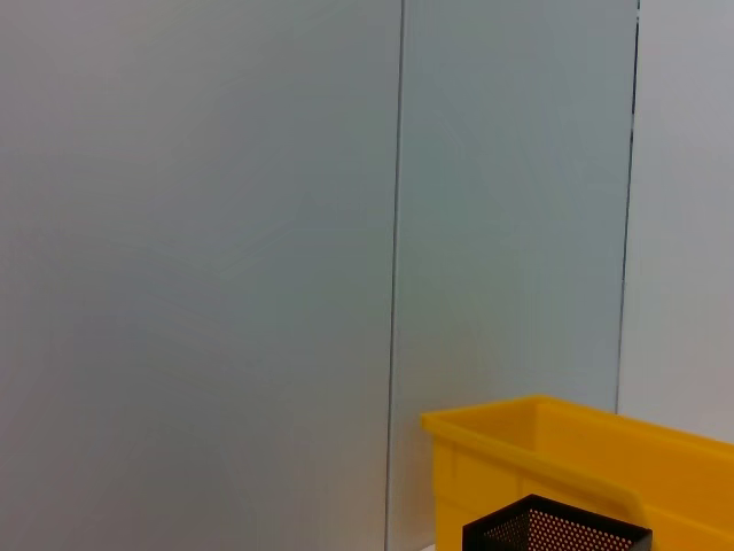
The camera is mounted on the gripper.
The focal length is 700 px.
Of point [146, 30] and point [627, 362], the one sitting further away is point [627, 362].
The z-distance from the camera to point [307, 193] is 467 mm.
The z-distance from the camera to point [102, 162] is 365 mm.
The segment joining point [246, 478] and point [102, 162] has a length of 208 mm.
The camera sees point [651, 227] at a depth of 858 mm.
